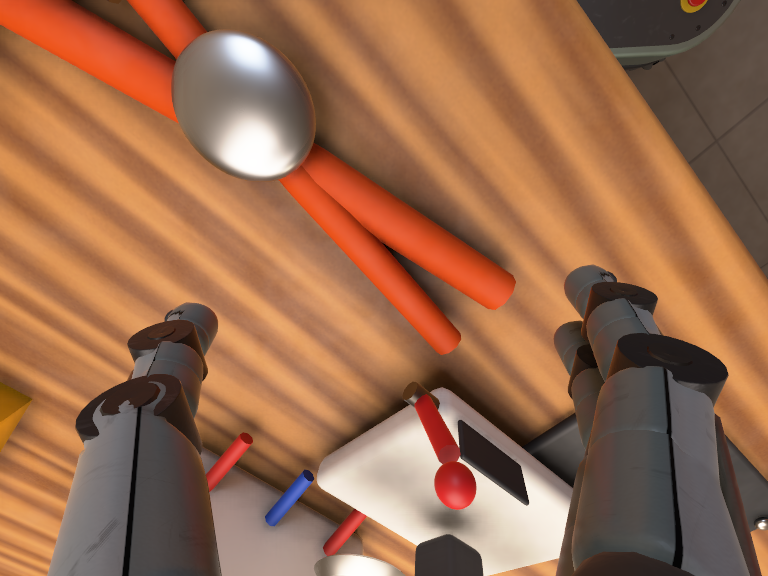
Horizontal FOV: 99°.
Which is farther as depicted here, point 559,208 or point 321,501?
point 321,501

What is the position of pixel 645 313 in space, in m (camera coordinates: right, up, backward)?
(0.070, -0.007, -0.088)

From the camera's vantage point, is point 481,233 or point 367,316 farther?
point 367,316

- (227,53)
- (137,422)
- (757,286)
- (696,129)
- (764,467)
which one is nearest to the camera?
(137,422)

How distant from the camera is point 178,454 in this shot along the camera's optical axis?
64 mm

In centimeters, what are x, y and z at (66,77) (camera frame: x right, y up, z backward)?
(-22.1, 14.7, -22.9)

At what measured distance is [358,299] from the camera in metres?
0.294

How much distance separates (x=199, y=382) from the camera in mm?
96

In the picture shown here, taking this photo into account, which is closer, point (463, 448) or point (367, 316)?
point (463, 448)

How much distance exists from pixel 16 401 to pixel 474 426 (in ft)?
1.503

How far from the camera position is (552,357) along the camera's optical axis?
0.315 metres

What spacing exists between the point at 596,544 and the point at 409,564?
546 millimetres

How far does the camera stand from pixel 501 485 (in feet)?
0.834

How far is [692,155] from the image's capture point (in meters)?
0.899

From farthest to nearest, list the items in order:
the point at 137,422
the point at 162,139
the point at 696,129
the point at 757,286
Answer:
the point at 696,129
the point at 757,286
the point at 162,139
the point at 137,422

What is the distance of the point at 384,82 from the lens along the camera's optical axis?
8.93 inches

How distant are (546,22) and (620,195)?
0.133 m

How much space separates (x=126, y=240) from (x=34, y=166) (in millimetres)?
79

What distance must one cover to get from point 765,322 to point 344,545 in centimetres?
49.1

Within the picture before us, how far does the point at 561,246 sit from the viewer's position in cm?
27.1

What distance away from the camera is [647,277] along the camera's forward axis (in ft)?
0.920

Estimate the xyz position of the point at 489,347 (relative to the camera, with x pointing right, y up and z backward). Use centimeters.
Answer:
(10.0, -5.6, -31.2)

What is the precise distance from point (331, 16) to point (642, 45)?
2.260 feet
